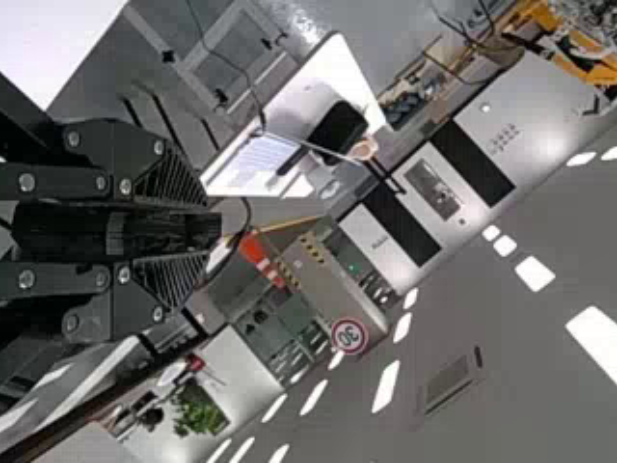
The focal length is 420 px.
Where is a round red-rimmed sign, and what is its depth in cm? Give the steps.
Pixel: (349, 332)
Endpoints: (332, 336), (367, 336)
Span in pixels = 367 - 332 = 35 px
Actual span ~ 42.2 cm
Distance from the camera = focal length * actual span / span in pixels = 420 * 42.2 / 35 = 506.4 cm
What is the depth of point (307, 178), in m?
1.620
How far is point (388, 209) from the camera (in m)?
9.992
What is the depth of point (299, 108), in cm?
124.7
